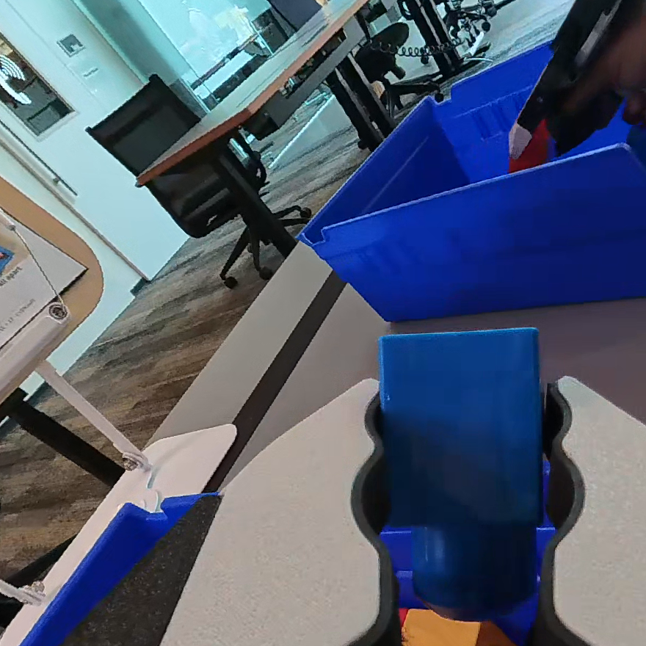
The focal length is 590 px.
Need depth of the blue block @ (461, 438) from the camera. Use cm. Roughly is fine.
about 11 centimetres
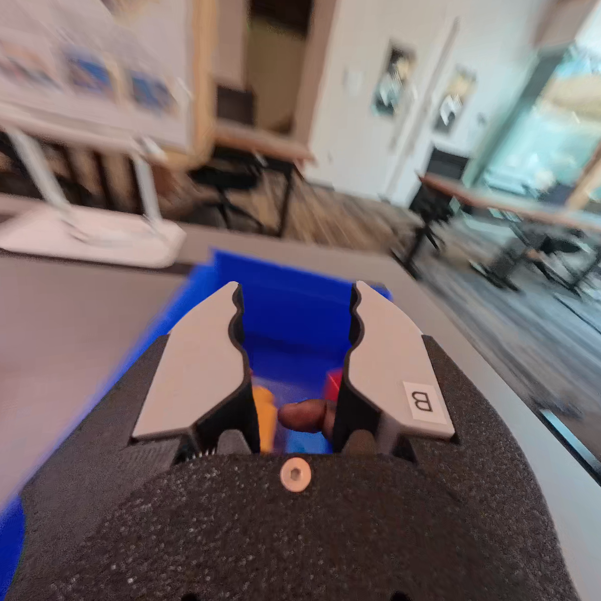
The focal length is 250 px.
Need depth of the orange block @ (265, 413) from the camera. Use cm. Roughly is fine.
about 22 centimetres
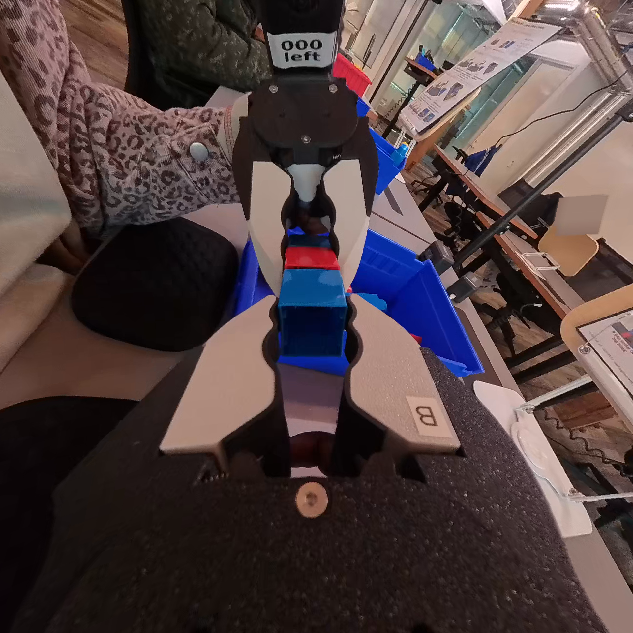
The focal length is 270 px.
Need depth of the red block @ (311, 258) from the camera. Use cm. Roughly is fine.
about 16 centimetres
